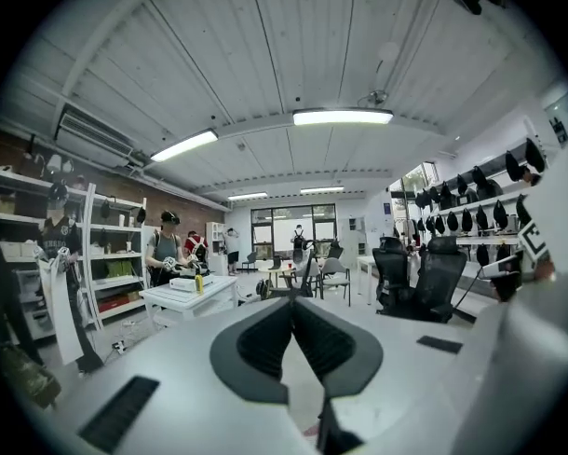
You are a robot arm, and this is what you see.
* **estimated depth of the surface at (202,199):** 3.78 m
* **the surface at (392,159) distance from viewpoint:** 2.54 m
* **the surface at (392,159) / the surface at (201,200) distance:** 5.10 m
* **straight-line distance the surface at (276,165) to the surface at (299,110):** 1.82 m
* **depth reading for the surface at (299,110):** 1.25 m
* **more remote of the surface at (286,139) and the surface at (201,200):** The surface at (201,200)
* **depth at the surface at (276,165):** 3.03 m
* **the surface at (404,279) depth value:** 1.11 m
